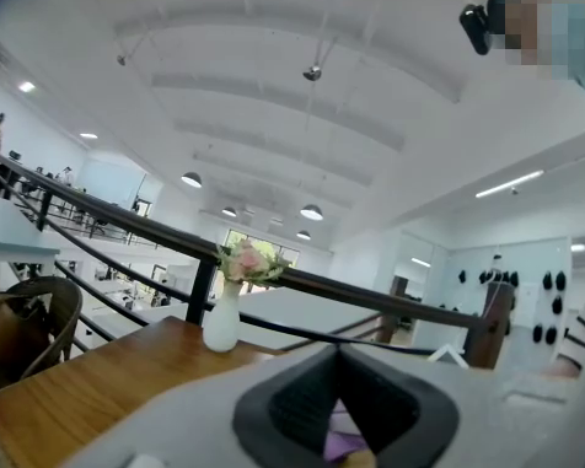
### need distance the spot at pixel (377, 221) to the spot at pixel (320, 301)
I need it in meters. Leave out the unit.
2.21

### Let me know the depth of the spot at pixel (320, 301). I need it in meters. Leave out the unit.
2.35

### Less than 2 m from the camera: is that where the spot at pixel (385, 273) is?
No.

